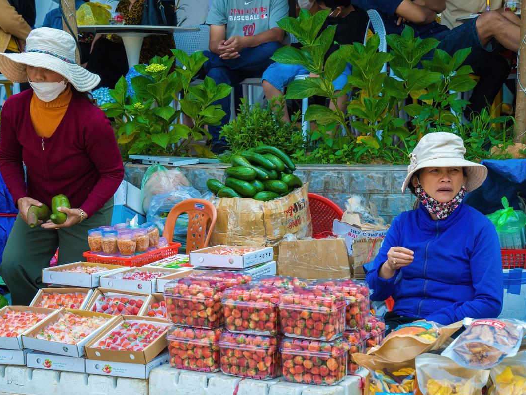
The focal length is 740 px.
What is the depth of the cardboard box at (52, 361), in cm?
332.2
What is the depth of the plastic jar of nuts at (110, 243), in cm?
417.6
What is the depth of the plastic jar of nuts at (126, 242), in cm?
417.6
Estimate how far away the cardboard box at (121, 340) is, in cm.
318.9
